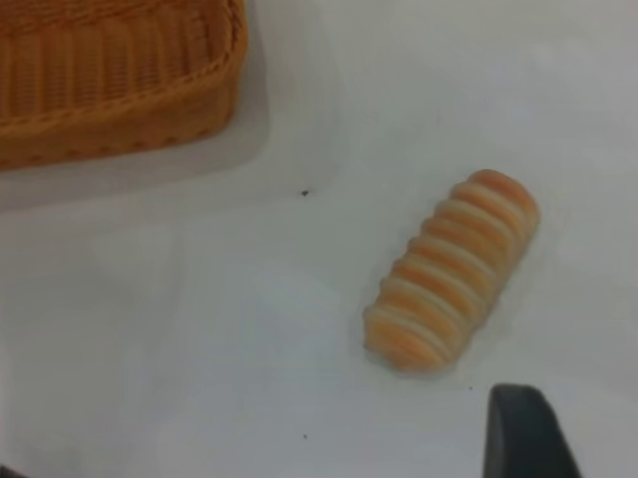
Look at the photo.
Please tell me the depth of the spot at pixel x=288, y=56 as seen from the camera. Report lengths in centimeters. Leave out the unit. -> 60.3
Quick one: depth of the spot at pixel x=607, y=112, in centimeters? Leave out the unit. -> 54.8
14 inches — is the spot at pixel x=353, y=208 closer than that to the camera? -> Nope
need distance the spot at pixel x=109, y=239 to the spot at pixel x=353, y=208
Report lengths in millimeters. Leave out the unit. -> 172
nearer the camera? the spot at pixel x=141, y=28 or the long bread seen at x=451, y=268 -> long bread seen at x=451, y=268
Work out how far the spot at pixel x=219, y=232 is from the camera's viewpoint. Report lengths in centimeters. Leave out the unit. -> 52.8
